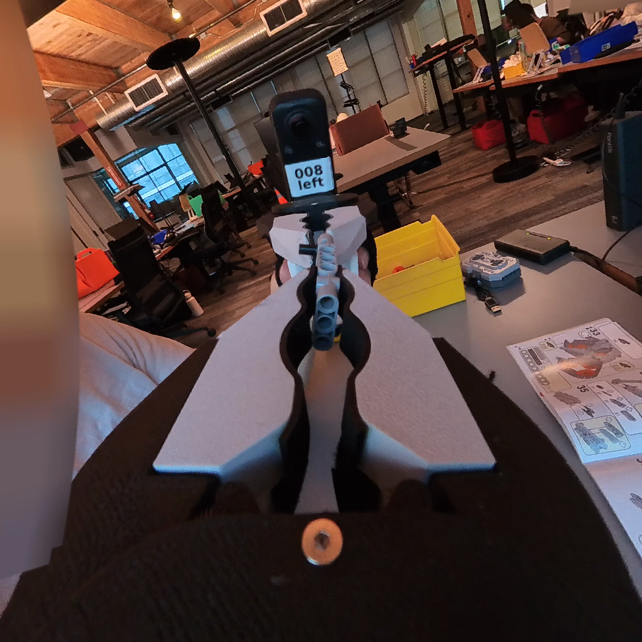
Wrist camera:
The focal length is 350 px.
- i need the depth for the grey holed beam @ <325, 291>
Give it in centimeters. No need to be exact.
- 12 cm
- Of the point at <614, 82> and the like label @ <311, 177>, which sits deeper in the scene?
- the point at <614, 82>
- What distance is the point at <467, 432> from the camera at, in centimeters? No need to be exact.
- 7 cm
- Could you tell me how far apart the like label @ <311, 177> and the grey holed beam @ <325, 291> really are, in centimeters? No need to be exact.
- 21 cm
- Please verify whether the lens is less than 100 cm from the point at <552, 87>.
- no
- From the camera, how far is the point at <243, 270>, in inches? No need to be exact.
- 162 in
